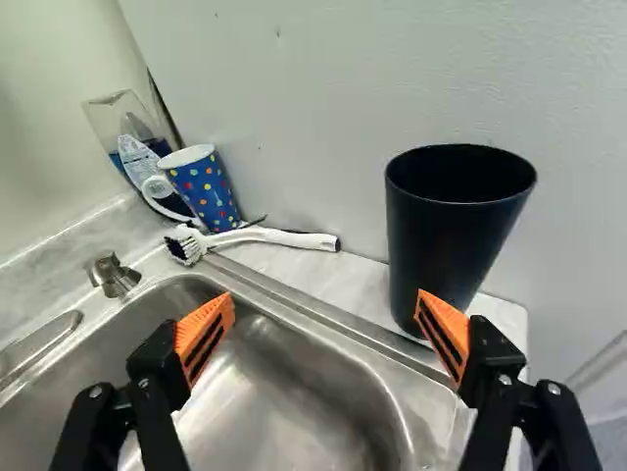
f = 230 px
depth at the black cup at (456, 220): 131 mm
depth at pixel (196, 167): 347 mm
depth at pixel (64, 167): 354 mm
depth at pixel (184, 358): 120 mm
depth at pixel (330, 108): 238 mm
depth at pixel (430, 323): 157 mm
